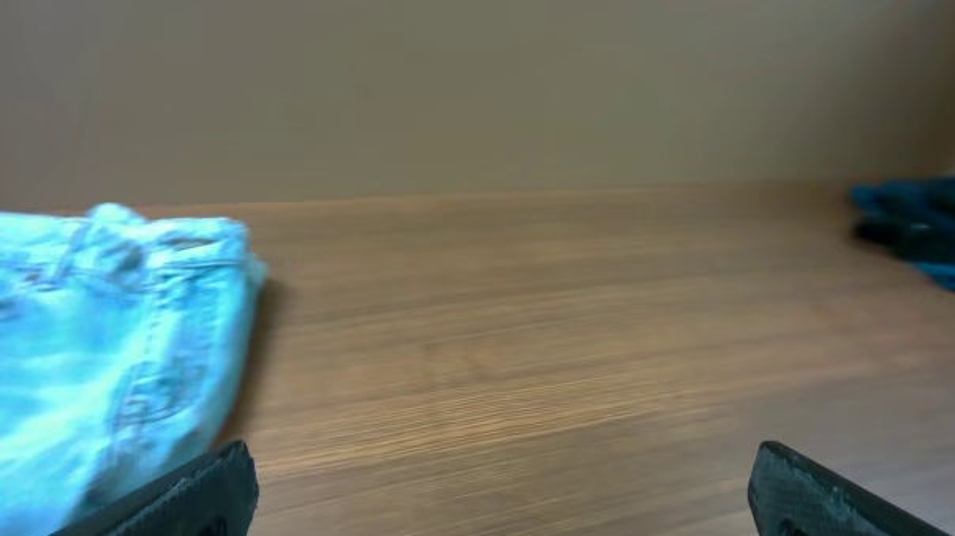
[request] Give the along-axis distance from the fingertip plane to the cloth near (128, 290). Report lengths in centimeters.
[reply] 23.0 centimetres.
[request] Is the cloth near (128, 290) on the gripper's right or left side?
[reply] Left.
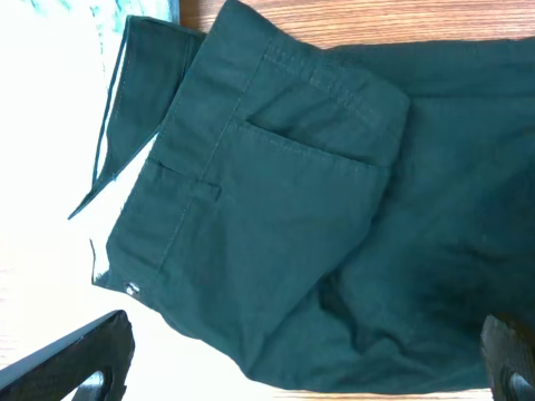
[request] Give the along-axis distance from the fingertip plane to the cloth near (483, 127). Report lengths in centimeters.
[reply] 22.7 centimetres.
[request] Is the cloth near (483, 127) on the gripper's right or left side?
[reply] Right.
